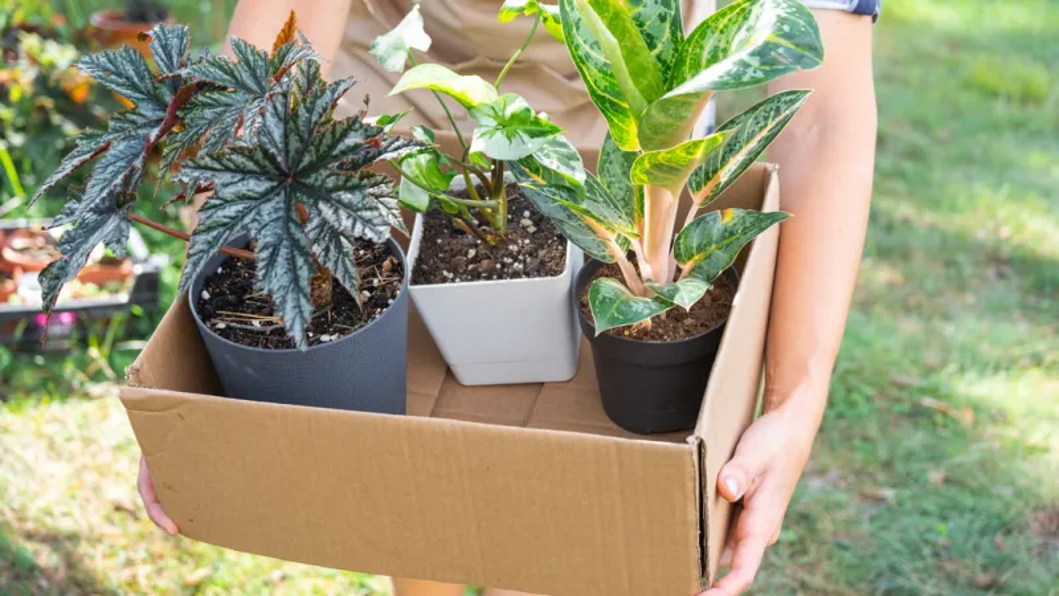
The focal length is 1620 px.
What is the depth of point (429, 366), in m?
1.156
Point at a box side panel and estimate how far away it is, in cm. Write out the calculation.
Location: (739, 367)
Edges: (707, 574), (771, 168)
Size in the image = sqrt((771 - 707)**2 + (574 - 168)**2) = 411 px
Real size ~ 25.5 cm
Depth = focal length * real size / size in the image = 1620 * 25.5 / 411 = 100.5 cm
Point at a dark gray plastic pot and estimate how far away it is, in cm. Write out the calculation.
Location: (318, 364)
Edges: (209, 356), (405, 364)
Size in the image = sqrt((405 - 209)**2 + (364 - 356)**2) = 196 px
Real size ~ 12.4 cm
Depth = focal length * real size / size in the image = 1620 * 12.4 / 196 = 102.5 cm
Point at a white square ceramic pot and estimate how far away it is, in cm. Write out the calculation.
Location: (502, 323)
Edges: (412, 301), (579, 341)
Size in the image = sqrt((579 - 412)**2 + (341 - 301)**2) = 172 px
Real size ~ 11.6 cm
Depth = focal length * real size / size in the image = 1620 * 11.6 / 172 = 109.3 cm
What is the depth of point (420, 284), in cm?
110.1
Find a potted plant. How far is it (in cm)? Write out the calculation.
Location: (261, 205)
Edges: (126, 47), (400, 412)
Size in the image = sqrt((400 - 126)**2 + (412 - 47)**2) = 456 px
Real size ~ 27.6 cm
Depth = focal length * real size / size in the image = 1620 * 27.6 / 456 = 98.1 cm
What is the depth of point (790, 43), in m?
0.857
